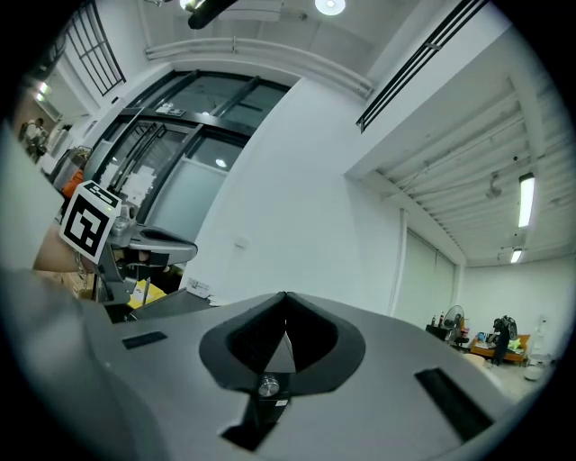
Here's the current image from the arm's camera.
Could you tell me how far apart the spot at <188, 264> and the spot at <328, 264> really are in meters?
1.25 m
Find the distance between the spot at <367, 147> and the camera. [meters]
1.16 m
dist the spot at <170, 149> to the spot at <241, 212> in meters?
1.60 m
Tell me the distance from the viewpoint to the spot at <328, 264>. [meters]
1.27 m
